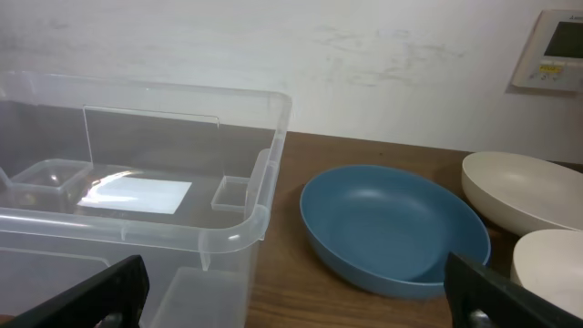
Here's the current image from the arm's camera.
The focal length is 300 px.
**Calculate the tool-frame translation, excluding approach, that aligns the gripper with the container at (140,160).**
Left 8.9 inches, then down 4.3 inches

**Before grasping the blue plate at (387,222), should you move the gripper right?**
Yes

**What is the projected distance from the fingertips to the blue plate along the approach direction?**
9.4 inches

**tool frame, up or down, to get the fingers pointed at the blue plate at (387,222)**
Down

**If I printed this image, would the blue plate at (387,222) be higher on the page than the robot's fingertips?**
Yes

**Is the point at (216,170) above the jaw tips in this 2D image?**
Yes

